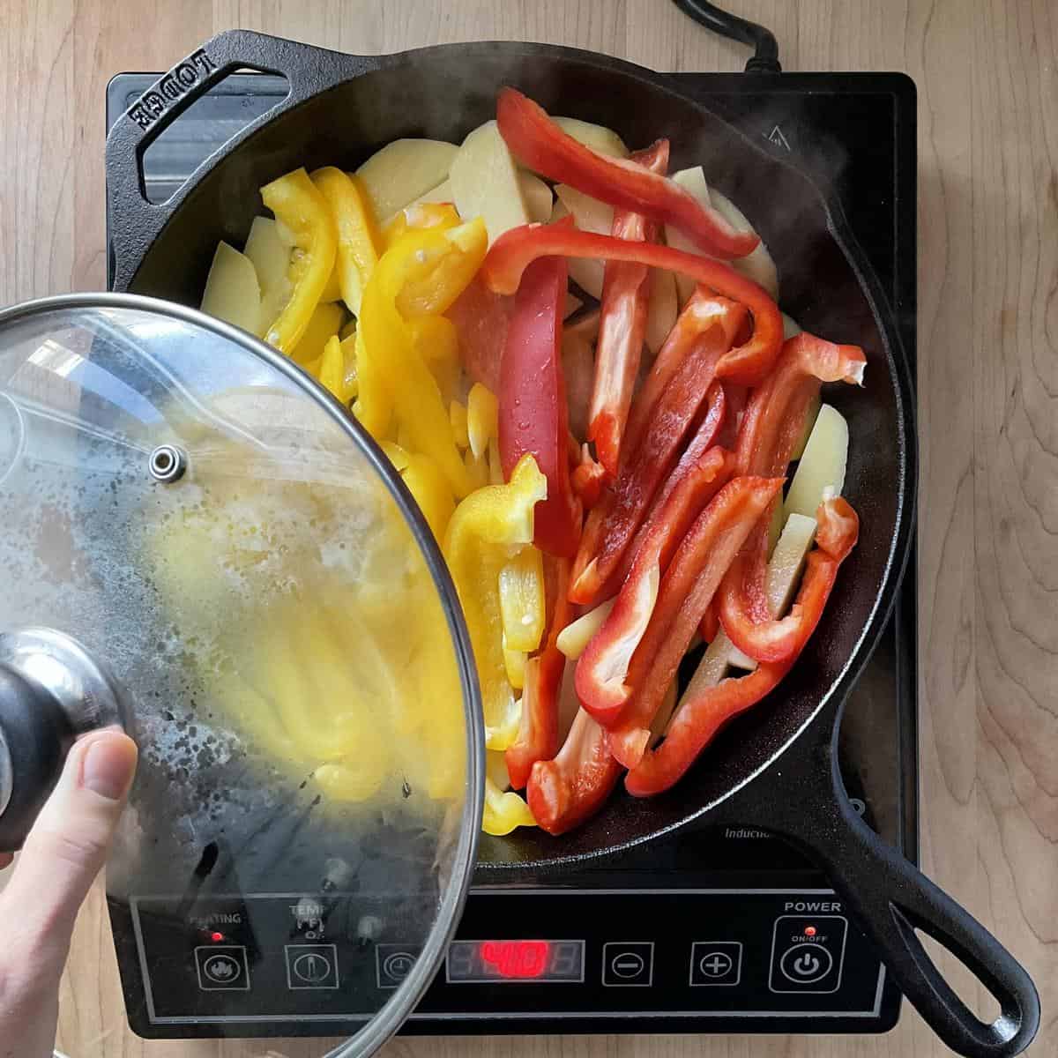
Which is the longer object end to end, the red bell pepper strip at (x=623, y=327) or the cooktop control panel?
Probably the cooktop control panel.
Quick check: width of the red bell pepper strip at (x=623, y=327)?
1.8 centimeters, roughly.
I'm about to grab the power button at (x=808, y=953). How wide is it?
I'd say 3.2 centimeters.
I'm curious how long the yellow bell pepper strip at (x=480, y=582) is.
It's about 11.0 centimeters long.
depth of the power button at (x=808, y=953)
It's about 64.4 centimeters away.
